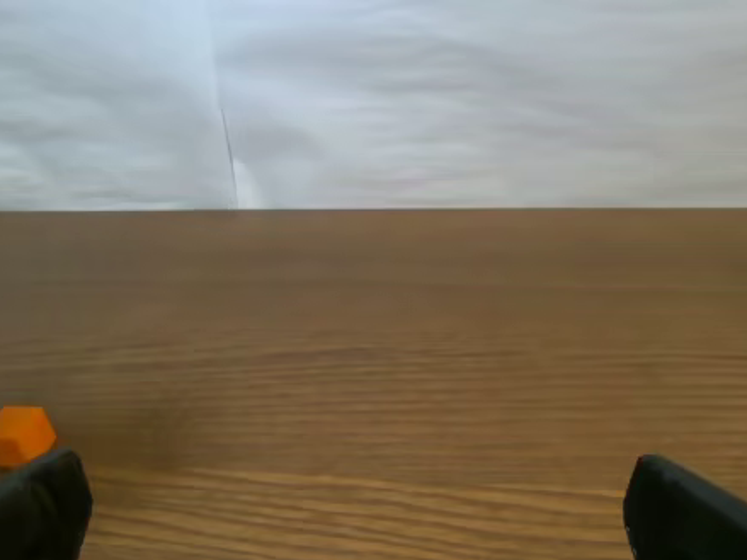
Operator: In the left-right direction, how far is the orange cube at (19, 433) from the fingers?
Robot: About 20.1 cm left, I think.
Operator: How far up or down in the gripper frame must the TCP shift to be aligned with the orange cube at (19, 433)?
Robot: The gripper should go 14.4 cm down.
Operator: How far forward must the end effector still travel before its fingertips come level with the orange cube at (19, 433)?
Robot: It's 17.7 cm.
